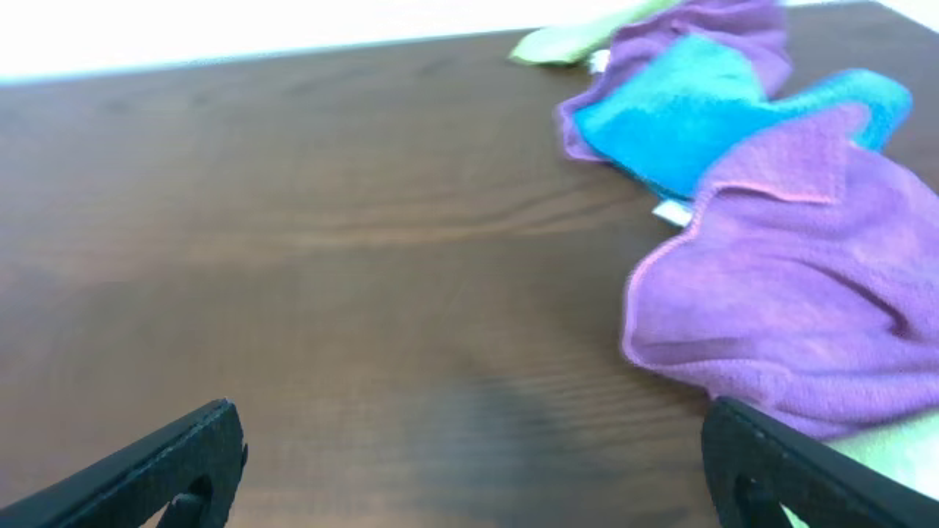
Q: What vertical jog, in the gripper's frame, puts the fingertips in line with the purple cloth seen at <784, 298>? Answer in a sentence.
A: The gripper should go 0.047 m down.
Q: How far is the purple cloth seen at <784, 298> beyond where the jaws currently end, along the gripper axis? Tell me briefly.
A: 0.142 m forward.
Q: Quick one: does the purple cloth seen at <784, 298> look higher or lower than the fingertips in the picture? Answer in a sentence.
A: The purple cloth seen at <784, 298> is higher in the picture.
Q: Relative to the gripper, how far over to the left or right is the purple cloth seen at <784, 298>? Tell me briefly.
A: Close to 0.163 m right.
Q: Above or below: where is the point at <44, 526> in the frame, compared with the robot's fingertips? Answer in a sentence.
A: In the frame, the point at <44, 526> is below the robot's fingertips.
